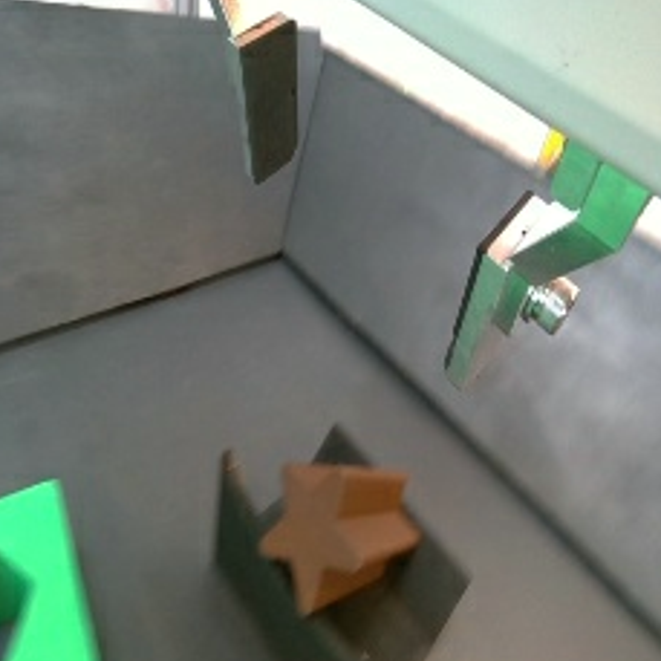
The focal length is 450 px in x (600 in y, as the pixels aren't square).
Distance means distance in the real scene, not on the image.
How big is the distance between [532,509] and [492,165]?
25.6cm

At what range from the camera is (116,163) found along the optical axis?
41.3 centimetres

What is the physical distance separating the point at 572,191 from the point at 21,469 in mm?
335

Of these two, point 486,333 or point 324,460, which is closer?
point 486,333

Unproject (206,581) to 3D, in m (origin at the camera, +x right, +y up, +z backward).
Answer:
(-0.076, -0.116, -0.274)

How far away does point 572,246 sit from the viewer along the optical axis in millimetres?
92

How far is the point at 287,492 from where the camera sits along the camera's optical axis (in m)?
0.222

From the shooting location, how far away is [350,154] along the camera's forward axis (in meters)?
0.534

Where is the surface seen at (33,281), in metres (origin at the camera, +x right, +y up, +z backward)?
(-0.241, 0.030, -0.363)

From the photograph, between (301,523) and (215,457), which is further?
(215,457)

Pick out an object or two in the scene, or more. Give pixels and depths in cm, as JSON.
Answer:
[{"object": "dark fixture", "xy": [402, 636], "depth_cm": 27.3}]

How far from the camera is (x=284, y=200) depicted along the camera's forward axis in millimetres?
535

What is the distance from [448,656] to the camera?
27.8cm

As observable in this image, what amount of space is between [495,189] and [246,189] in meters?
0.263

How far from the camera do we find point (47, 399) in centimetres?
33.2

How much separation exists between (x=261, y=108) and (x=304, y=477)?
0.432 ft

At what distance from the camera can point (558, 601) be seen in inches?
12.67

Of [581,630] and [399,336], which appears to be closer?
[581,630]
